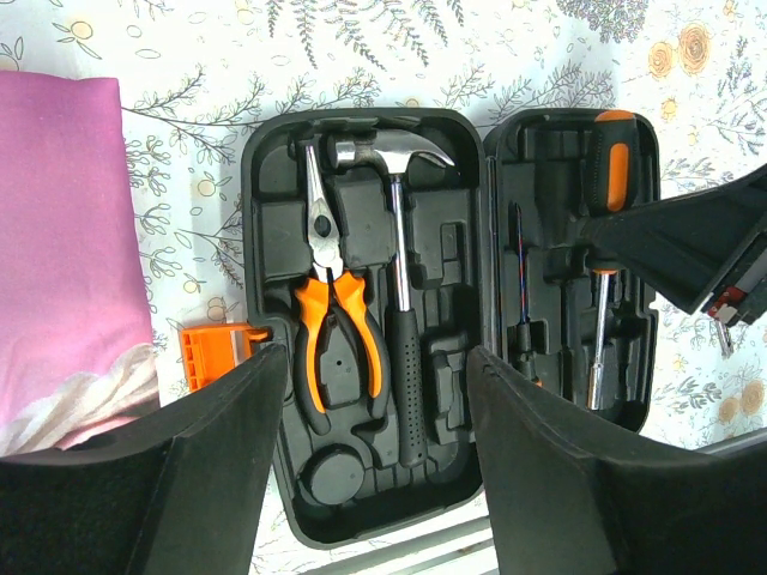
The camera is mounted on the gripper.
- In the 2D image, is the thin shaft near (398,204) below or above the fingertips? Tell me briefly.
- The thin shaft near (398,204) appears above the fingertips in the 2D image.
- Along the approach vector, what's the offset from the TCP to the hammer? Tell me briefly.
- The hammer is 15.0 cm ahead.
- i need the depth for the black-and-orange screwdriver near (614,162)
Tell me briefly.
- Looks like 27.3 cm.
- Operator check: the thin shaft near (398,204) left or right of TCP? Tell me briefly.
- The thin shaft near (398,204)? right.
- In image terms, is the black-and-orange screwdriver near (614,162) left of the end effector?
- No
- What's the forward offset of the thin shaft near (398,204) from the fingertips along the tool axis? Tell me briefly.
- Something like 13.2 cm.
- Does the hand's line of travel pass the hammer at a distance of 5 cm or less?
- Yes
